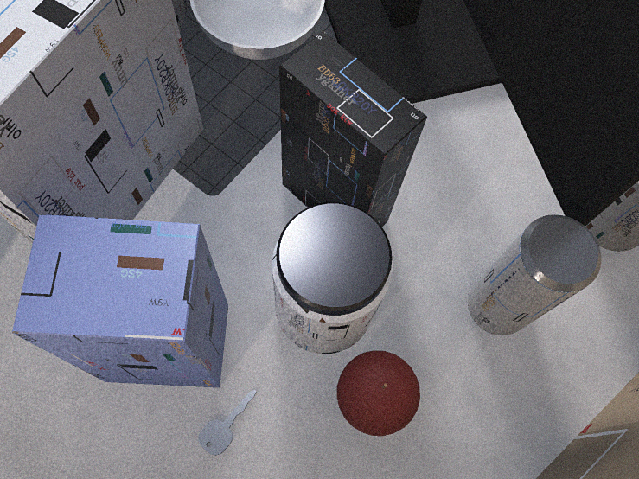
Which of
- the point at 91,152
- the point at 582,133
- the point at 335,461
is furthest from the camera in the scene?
the point at 335,461

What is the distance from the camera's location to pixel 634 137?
342 mm

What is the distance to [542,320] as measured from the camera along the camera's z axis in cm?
51.0

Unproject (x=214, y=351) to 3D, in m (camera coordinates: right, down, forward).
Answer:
(-0.074, 0.080, 0.437)

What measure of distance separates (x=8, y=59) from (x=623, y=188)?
0.357 metres

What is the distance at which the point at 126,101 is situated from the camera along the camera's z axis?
424 mm

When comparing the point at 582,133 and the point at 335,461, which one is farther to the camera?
the point at 335,461

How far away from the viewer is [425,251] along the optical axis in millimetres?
528

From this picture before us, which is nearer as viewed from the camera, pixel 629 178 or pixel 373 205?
pixel 629 178

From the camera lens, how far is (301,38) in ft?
1.807

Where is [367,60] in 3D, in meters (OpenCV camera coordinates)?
(0.046, -0.172, 0.586)

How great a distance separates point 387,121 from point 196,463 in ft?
0.939

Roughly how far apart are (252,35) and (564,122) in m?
0.322

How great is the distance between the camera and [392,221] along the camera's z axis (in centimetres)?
53.7

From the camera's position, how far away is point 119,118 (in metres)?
0.427

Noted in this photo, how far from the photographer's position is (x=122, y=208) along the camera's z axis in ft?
1.633

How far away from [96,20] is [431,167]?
1.030ft
